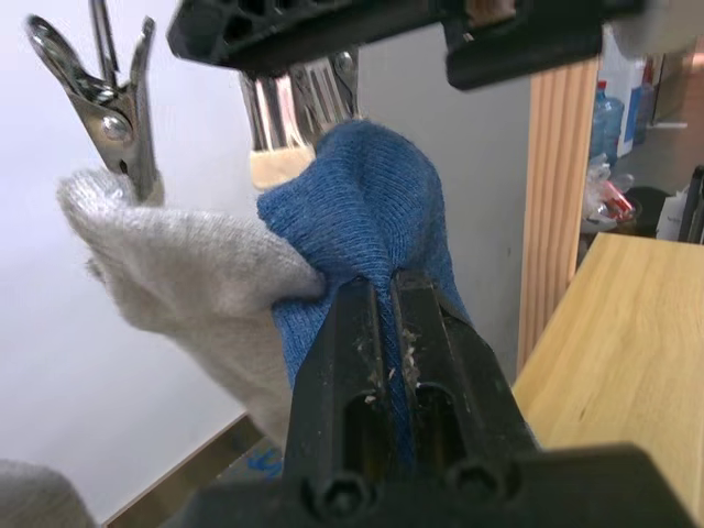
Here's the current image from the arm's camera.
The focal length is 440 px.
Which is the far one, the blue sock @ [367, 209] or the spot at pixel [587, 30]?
The blue sock @ [367, 209].
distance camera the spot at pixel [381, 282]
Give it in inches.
~3.8 in.
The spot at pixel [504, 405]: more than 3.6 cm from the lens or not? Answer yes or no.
Yes.
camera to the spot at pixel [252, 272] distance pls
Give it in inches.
~3.7 in.
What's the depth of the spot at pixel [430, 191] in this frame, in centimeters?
~11.5 cm.
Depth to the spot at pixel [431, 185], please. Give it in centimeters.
~11.6 cm.
